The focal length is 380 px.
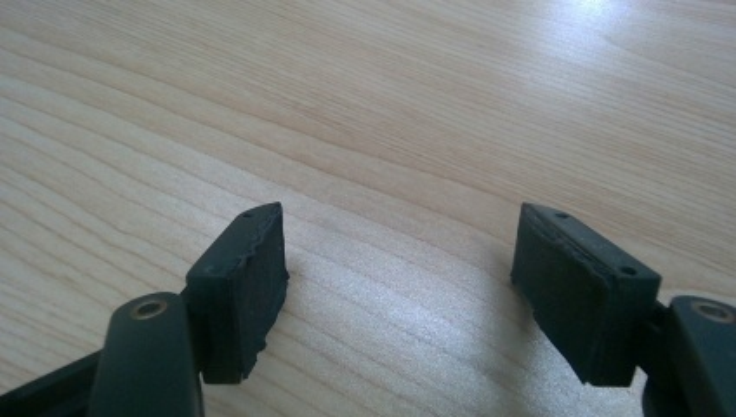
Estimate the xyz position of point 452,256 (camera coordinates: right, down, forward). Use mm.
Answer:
(25, 14, 110)

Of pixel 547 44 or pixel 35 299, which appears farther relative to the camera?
pixel 547 44

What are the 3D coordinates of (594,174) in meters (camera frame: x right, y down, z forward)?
(0.075, -0.011, 0.124)

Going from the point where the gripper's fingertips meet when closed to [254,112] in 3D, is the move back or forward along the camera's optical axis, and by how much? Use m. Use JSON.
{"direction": "forward", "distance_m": 0.027}

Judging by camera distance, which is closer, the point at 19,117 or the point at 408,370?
the point at 408,370

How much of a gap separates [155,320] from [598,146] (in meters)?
0.139

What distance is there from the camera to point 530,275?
85 mm

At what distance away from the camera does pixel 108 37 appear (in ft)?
0.536

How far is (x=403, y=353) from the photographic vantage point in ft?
0.319

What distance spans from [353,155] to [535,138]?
2.53 inches

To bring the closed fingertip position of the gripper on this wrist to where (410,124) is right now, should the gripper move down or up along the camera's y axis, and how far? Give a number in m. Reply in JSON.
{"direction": "up", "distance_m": 0.037}

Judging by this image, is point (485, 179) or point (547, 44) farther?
point (547, 44)

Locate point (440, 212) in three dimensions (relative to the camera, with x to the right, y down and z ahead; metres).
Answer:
(0.023, 0.001, 0.118)

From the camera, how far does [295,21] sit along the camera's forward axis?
16.7cm

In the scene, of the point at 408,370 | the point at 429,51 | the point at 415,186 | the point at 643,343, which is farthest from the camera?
the point at 429,51

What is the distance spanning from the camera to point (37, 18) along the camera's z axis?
0.170 metres

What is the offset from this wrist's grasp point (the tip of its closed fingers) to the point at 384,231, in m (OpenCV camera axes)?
(-0.004, 0.001, 0.002)

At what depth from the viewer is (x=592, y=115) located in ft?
0.450

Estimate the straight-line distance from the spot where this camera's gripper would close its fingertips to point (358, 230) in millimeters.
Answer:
12

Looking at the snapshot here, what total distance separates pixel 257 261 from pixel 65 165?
0.334 feet

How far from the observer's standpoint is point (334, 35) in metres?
0.162

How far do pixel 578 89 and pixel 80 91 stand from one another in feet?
0.635

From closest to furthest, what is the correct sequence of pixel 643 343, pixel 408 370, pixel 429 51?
pixel 643 343 < pixel 408 370 < pixel 429 51

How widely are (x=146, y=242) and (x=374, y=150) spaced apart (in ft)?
0.254

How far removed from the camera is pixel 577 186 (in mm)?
122

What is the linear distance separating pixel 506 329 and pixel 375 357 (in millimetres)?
35

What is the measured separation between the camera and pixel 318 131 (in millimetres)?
135
